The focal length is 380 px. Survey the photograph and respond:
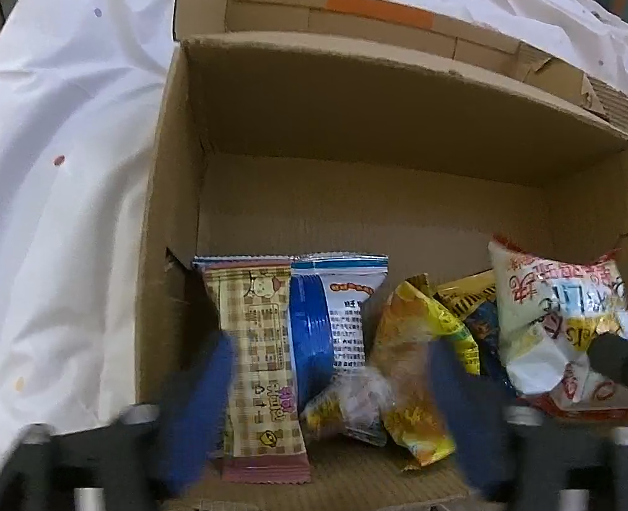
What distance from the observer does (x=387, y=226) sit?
0.24m

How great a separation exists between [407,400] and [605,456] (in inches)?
4.60

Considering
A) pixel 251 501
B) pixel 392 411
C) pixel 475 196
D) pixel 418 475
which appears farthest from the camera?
pixel 475 196

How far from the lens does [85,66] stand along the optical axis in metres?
0.27

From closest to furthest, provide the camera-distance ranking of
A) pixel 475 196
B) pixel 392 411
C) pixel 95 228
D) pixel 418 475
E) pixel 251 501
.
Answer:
pixel 251 501 → pixel 418 475 → pixel 392 411 → pixel 95 228 → pixel 475 196

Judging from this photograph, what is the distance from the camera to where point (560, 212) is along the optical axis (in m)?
0.26

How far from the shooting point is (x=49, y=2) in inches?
9.55

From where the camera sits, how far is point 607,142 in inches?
7.36

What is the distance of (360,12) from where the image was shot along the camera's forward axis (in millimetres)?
281

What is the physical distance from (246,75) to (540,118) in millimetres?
159

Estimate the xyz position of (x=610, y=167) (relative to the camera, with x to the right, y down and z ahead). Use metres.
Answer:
(0.209, -0.061, 0.205)

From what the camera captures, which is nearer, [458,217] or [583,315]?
[583,315]

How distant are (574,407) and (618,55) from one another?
0.73 meters

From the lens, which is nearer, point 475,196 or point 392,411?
point 392,411

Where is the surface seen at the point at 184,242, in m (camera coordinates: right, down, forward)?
(-0.065, -0.006, 0.183)

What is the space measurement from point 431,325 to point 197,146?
0.498 feet

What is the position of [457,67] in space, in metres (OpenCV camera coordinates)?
(0.069, -0.091, 0.160)

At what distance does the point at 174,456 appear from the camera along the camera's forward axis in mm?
69

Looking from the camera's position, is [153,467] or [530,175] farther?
[530,175]

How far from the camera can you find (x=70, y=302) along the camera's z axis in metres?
0.21

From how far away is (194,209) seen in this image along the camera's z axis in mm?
209

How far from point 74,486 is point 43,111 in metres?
0.30

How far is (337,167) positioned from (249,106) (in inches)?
3.18
